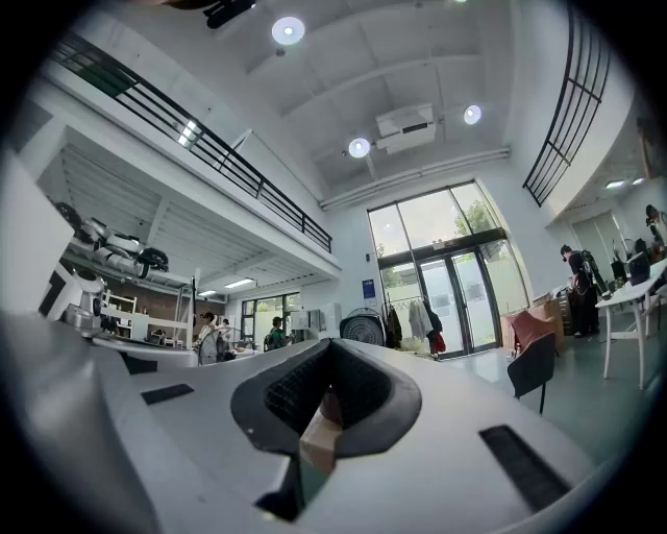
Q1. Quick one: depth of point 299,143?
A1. around 3.69 meters

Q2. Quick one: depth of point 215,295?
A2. around 5.89 meters

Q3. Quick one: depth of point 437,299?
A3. around 3.26 meters

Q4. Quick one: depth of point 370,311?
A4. around 3.56 meters

